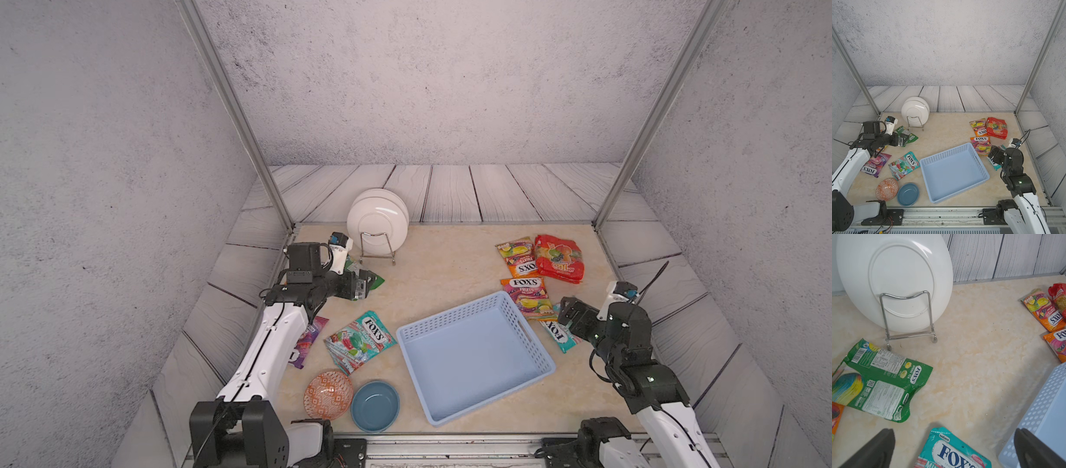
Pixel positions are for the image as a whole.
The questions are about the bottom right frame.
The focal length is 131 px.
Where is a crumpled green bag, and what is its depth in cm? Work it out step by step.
Location: (884, 375)
Endpoints: (837, 367), (911, 398)
Size in pixels = sqrt((911 - 837)**2 + (398 - 367)**2) = 80 px
Actual size ~ 15.3 cm
Depth = focal length * actual size / size in pixels = 131 * 15.3 / 80 = 25.1 cm
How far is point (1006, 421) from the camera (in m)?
0.30
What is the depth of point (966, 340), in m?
0.37
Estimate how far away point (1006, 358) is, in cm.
36.7
